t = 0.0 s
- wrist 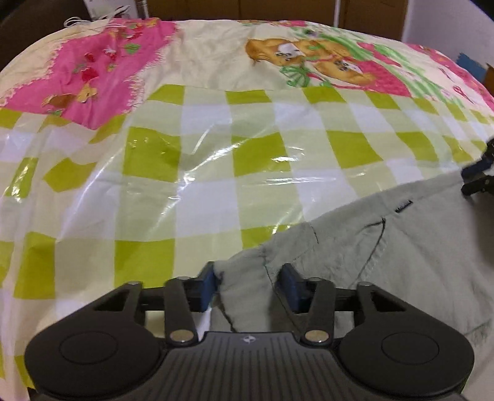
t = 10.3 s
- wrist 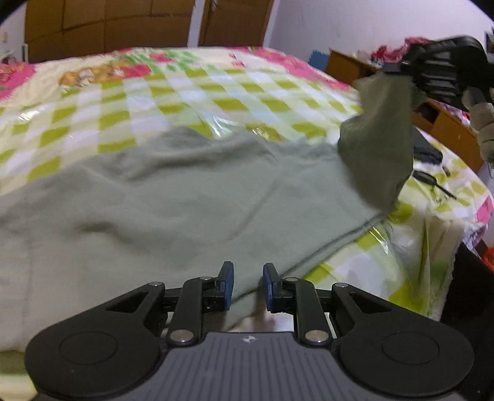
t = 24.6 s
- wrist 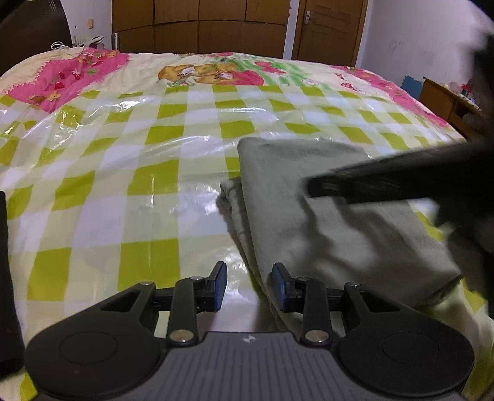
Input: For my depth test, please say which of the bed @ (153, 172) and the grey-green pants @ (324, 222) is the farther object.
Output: The bed, I'd say.
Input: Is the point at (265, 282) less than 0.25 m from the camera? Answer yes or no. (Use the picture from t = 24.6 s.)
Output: yes
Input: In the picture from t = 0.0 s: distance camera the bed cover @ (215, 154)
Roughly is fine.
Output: It's roughly 0.23 m from the lens.
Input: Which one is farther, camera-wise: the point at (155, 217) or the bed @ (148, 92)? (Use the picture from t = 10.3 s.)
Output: I'd go with the bed @ (148, 92).
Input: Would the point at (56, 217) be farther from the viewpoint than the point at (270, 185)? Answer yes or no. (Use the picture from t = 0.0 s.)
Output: no
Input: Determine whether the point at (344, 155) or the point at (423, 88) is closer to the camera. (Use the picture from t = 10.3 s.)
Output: That would be the point at (423, 88).
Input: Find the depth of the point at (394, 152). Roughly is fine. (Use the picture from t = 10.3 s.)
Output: 0.25 m, roughly.
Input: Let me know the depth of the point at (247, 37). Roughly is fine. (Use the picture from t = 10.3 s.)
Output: The camera is 2.42 m from the point at (247, 37).
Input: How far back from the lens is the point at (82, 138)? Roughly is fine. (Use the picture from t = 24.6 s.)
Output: The depth is 0.31 m.
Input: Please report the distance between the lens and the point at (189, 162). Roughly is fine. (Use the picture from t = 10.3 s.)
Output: Somewhere near 0.24 m.
